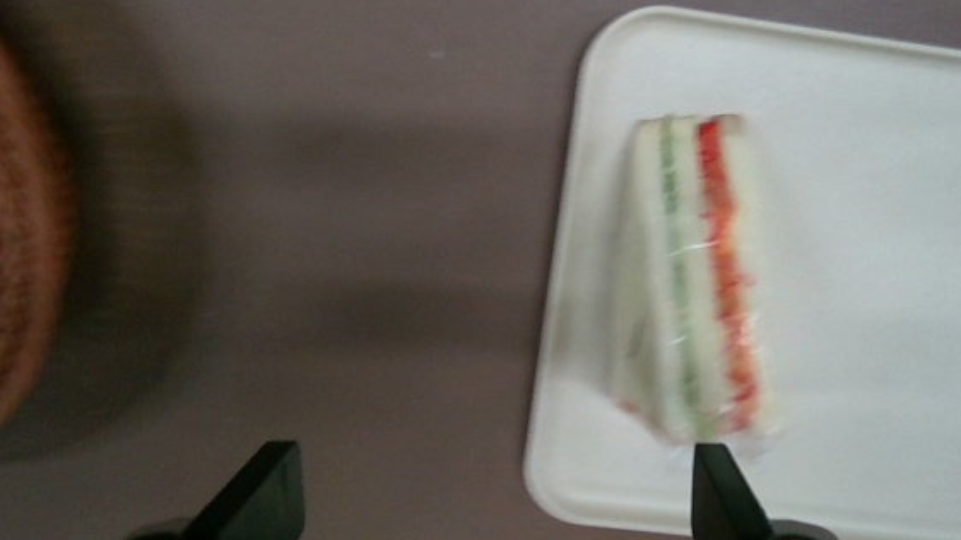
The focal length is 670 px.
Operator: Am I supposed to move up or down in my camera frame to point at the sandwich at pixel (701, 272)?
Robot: Up.
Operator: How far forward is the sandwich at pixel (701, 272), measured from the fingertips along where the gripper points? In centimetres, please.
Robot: Roughly 11.3 cm.
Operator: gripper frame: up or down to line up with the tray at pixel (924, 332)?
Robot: Down.
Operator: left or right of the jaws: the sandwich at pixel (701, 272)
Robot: Right.
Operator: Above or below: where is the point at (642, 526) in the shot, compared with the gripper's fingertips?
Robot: Below.
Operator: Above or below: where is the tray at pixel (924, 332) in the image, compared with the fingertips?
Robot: Above.
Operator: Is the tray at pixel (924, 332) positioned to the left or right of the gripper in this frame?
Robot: Right.
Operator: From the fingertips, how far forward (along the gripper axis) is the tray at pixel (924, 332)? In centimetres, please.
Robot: Roughly 17.6 cm.
